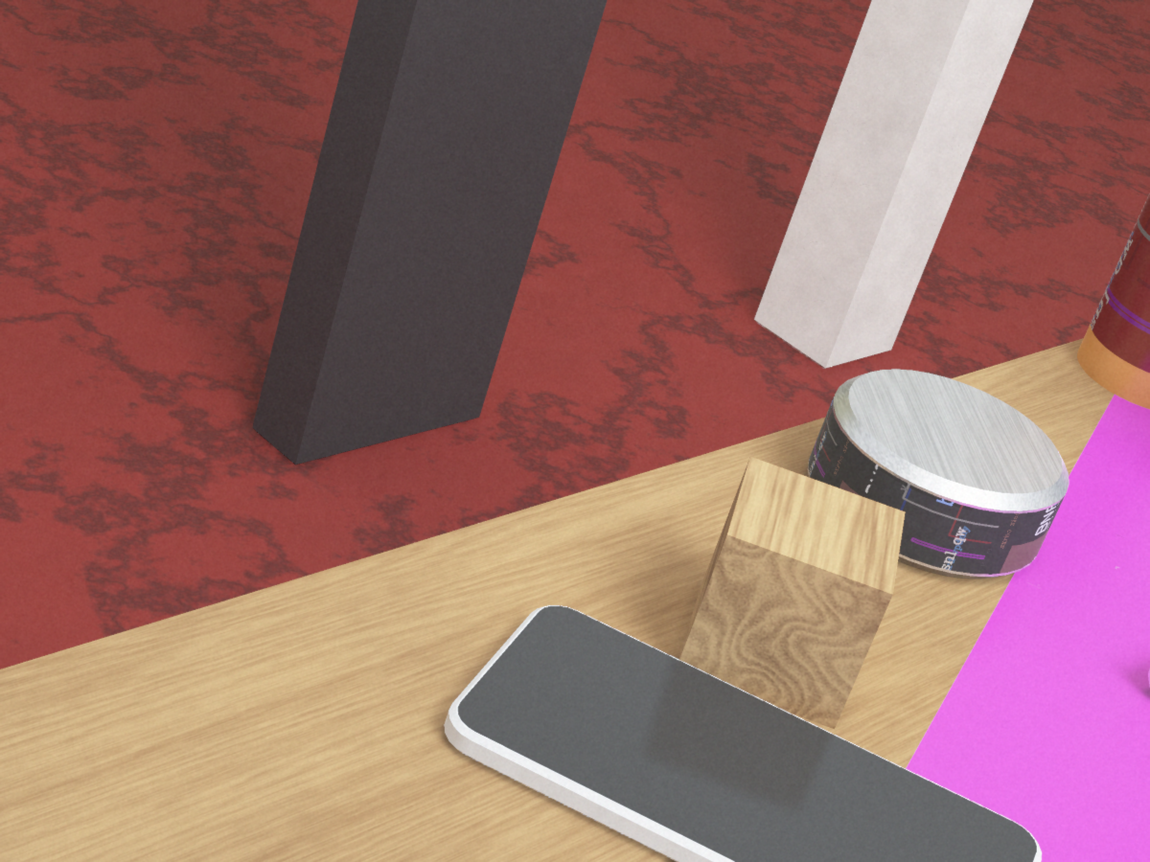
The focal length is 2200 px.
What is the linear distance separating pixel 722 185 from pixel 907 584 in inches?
85.99

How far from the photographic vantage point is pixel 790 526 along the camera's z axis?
633 millimetres

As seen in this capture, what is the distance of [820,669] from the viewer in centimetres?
63.2

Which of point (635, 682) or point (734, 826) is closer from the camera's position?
point (734, 826)

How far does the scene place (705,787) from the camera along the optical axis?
0.585m

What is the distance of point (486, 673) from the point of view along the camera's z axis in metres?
0.600

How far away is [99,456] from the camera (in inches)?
75.73

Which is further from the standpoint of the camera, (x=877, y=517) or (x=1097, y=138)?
(x=1097, y=138)

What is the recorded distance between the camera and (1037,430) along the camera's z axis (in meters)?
0.768

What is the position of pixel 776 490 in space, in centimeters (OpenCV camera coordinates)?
(6.0, 1.8, 64.8)

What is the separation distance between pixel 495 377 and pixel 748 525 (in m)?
1.632

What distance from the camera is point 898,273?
8.147 ft

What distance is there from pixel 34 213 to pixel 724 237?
874mm

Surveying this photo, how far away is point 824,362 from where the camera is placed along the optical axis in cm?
248.1

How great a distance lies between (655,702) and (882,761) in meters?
0.067

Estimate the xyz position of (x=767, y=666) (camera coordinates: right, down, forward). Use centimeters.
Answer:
(5.6, 6.8, 63.5)

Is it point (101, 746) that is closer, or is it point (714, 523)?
point (101, 746)
